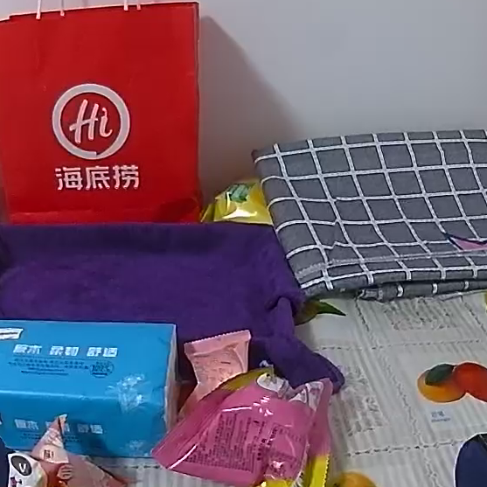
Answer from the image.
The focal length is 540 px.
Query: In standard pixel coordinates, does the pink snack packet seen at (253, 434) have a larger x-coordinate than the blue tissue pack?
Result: yes
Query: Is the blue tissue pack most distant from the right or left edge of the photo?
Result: right
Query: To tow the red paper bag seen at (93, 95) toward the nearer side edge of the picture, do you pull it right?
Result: no
